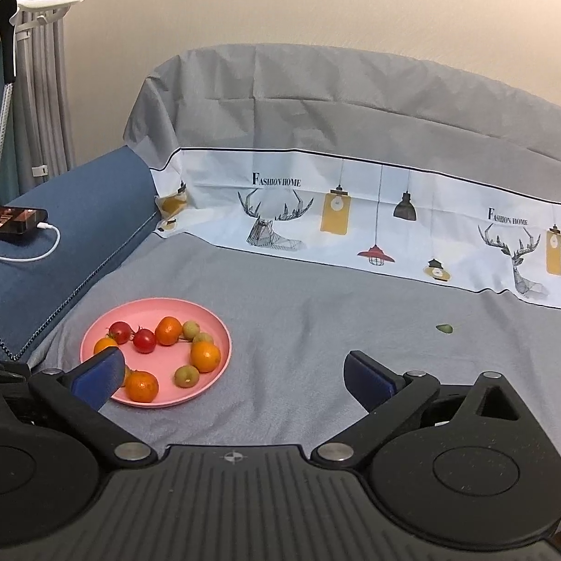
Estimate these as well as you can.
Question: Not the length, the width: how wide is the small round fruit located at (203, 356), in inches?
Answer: Approximately 1.5in

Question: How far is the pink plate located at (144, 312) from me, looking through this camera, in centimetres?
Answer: Approximately 50.6cm

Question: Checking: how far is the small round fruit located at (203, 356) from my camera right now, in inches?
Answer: Approximately 16.2in

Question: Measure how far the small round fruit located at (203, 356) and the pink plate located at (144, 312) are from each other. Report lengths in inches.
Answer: Approximately 5.6in

